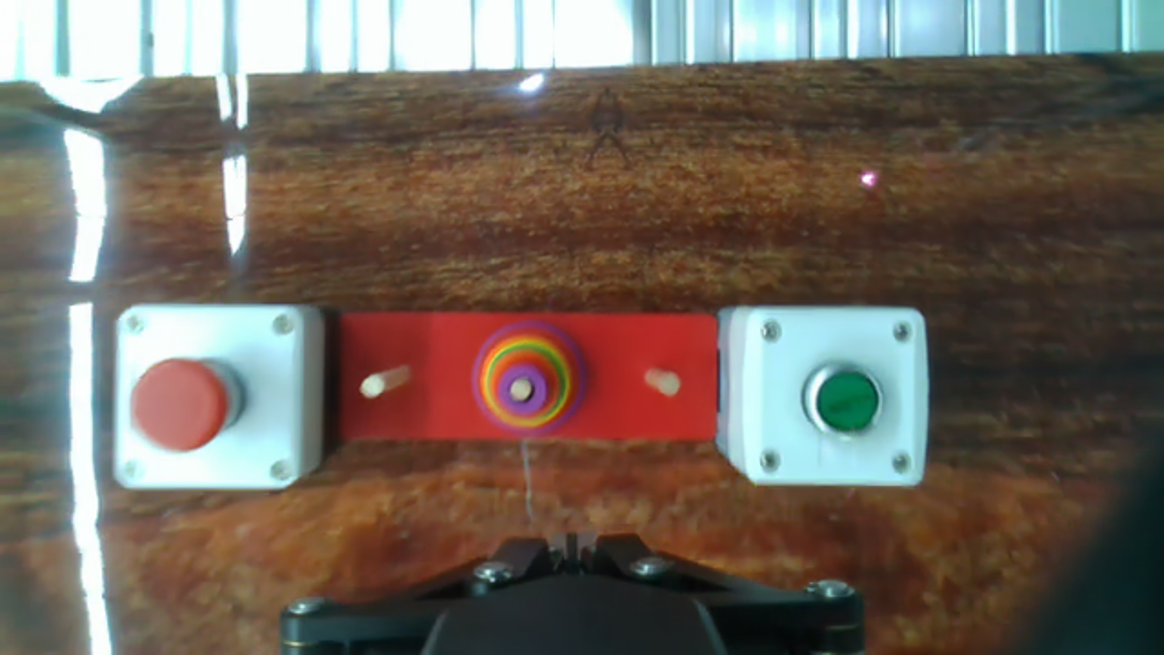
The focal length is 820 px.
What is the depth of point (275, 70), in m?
0.396
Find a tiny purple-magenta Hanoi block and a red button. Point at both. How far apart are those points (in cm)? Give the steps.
Tiny purple-magenta Hanoi block: pixel (522, 370), depth ≈ 33.1 cm
Red button: pixel (182, 403), depth ≈ 29.8 cm
Difference in the image plane ≈ 12.0 cm
Depth difference = 33.1 - 29.8 = 3.3 cm
Straight-line distance = sqrt(difference in the image plane^2 + depth difference^2) = sqrt(12.0^2 + 3.3^2) = 12.4 cm
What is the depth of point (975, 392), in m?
0.405
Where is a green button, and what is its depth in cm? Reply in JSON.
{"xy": [846, 401], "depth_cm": 31.7}
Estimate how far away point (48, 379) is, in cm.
39.2
